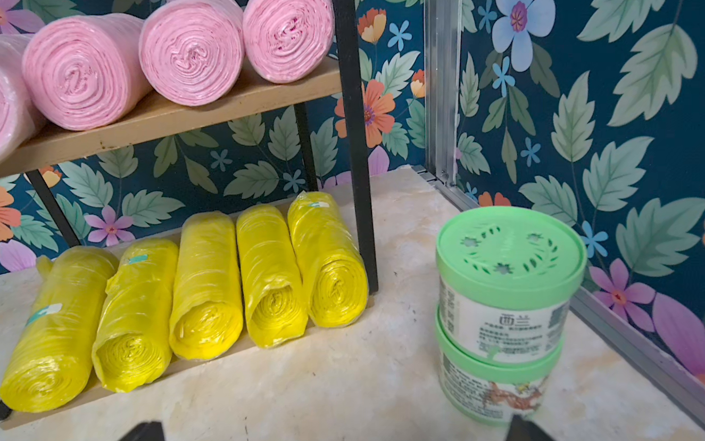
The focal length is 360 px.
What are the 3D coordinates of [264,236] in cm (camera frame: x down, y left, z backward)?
(1.3, 7.5, -29.8)

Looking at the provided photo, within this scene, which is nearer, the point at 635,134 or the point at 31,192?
the point at 635,134

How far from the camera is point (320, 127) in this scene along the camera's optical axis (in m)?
0.48

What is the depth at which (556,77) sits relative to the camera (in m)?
0.34

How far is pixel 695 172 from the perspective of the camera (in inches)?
10.12

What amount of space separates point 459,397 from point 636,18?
0.895 ft

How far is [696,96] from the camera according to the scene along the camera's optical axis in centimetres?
25.0

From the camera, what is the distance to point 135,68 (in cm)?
18.3

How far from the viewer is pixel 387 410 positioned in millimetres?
224

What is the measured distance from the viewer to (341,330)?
281mm

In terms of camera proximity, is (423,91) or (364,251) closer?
(364,251)

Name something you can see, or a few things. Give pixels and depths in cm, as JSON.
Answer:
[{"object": "shelf", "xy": [185, 113], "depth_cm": 18.7}]

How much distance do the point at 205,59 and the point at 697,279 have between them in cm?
34.5

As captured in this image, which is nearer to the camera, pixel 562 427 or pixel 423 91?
pixel 562 427

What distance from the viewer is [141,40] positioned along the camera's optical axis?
0.17m

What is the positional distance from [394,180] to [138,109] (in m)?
0.35

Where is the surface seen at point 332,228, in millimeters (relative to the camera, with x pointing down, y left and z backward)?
(6, 17, -291)

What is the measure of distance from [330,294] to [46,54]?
20.5cm
